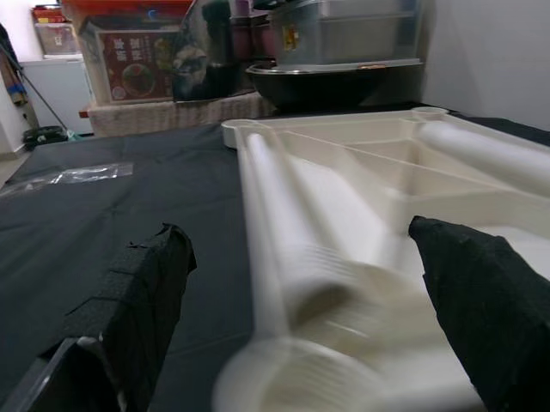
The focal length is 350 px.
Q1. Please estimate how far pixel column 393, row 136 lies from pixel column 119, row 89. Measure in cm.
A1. The distance is about 77.7 centimetres.

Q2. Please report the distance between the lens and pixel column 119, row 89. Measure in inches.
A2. About 37.2 inches.

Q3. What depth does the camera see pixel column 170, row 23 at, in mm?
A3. I'd estimate 912 millimetres.

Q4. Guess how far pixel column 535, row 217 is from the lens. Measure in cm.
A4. Pixel column 535, row 217 sits about 26.3 centimetres away.

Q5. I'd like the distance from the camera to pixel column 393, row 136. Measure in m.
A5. It's 0.489 metres away.

